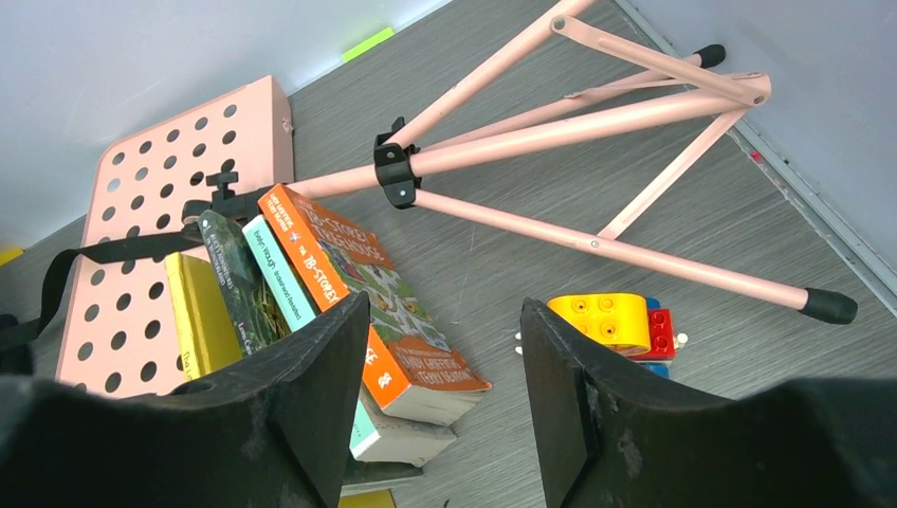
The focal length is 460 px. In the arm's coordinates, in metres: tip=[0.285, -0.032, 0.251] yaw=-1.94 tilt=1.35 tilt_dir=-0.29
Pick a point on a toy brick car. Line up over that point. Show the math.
Toy brick car: at (614, 323)
Where the gripper would land: (553, 405)
Offset right in the picture ≈ 0.052 m
Offset up in the picture ≈ 0.034 m
Picture right, in the arm's axes = (cos(yaw), sin(yaw)) = (cos(-1.94), sin(-1.94)) = (-0.361, -0.933)
Picture up, in the arm's axes = (-sin(yaw), cos(yaw)) = (0.933, -0.361)
Move = offset right × picture right + offset up × picture up = 0.052 × (-0.361, -0.933) + 0.034 × (0.933, -0.361) = (0.013, -0.061) m
Goal = tip + move = (0.285, -0.032) + (0.013, -0.061) = (0.298, -0.093) m
Distance to move = √(0.013² + (-0.061)²) = 0.062 m
Already lined up (within 0.02 m)? 0.062 ≥ 0.02, so no
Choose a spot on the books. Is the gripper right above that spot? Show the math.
Books: at (349, 265)
Where the gripper would land: (553, 405)
Offset right in the picture ≈ -0.121 m
Offset up in the picture ≈ 0.089 m
Picture right, in the arm's axes = (cos(yaw), sin(yaw)) = (cos(-1.94), sin(-1.94)) = (-0.361, -0.933)
Picture up, in the arm's axes = (-sin(yaw), cos(yaw)) = (0.933, -0.361)
Move = offset right × picture right + offset up × picture up = -0.121 × (-0.361, -0.933) + 0.089 × (0.933, -0.361) = (0.127, 0.081) m
Goal = tip + move = (0.285, -0.032) + (0.127, 0.081) = (0.412, 0.049) m
Distance to move = √(0.127² + 0.081²) = 0.151 m
Lined up (within 0.02 m)? 0.151 ≥ 0.02, so no
